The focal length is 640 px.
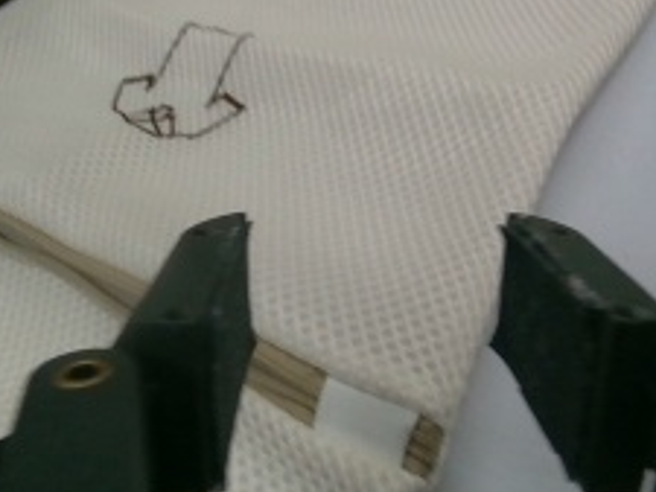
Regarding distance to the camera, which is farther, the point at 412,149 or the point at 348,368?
the point at 412,149

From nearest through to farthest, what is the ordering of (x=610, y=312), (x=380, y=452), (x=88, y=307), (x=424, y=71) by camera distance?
(x=610, y=312), (x=380, y=452), (x=88, y=307), (x=424, y=71)

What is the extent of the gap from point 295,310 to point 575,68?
133mm

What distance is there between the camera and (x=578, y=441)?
77mm

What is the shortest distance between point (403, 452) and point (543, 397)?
0.067 metres

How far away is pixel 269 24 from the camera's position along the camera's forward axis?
0.908ft

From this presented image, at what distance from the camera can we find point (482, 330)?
164 millimetres

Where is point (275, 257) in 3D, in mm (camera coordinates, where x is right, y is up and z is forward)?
(-15, -3, 187)

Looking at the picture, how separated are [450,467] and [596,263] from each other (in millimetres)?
80

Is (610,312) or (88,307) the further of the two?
(88,307)

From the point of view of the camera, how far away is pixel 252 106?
0.242 m

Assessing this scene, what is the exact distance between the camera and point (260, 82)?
0.249m

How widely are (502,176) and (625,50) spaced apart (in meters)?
0.082

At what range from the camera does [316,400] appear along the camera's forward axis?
0.514 feet

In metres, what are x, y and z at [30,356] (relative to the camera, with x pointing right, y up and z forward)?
(-0.087, -0.032, 0.187)

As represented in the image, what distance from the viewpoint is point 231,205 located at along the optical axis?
0.208m

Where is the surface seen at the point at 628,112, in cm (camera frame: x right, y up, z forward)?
(10.0, 4.5, 20.8)

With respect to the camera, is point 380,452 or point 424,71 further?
point 424,71

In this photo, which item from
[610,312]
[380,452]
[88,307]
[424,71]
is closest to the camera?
[610,312]

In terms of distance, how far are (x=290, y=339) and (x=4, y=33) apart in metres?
0.227

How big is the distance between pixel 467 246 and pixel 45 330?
0.128 m

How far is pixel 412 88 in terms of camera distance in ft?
0.742

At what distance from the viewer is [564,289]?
80 mm
